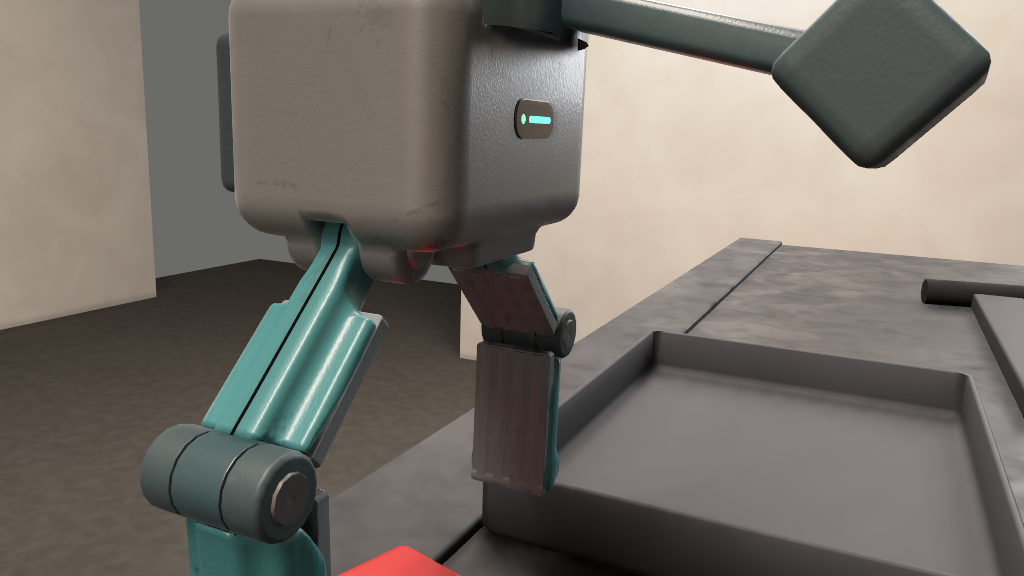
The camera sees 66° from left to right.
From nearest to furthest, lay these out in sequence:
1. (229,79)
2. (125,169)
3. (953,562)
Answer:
(229,79), (953,562), (125,169)

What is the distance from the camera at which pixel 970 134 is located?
2.504 metres

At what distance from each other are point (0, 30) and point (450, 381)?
101.73 inches

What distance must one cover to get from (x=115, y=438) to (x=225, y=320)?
154.7 cm

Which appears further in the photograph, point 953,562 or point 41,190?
point 41,190

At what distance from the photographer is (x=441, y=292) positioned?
4830 millimetres

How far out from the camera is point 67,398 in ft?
9.254

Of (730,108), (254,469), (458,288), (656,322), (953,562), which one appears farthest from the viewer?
(458,288)

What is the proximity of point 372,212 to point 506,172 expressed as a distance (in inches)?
1.14

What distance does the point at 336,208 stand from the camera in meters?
0.144

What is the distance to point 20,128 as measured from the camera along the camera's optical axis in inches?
143.83

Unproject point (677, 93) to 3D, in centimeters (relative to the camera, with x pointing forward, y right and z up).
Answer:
(287.6, 60.6, 71.3)

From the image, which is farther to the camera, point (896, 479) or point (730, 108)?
point (730, 108)

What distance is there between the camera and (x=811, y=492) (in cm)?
33.5

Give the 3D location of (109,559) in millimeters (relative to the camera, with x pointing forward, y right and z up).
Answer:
(1807, -926, -625)

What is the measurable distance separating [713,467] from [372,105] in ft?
0.898

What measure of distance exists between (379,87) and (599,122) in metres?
2.970

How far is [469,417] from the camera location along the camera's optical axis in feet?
1.323

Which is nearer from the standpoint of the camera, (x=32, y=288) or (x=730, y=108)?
(x=730, y=108)

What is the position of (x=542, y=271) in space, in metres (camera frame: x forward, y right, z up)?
(3.229, 0.125, 0.068)

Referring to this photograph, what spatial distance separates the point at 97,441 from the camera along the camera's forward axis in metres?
2.458

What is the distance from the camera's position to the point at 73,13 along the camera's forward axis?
150.46 inches

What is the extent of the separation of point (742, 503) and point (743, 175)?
2.654 metres
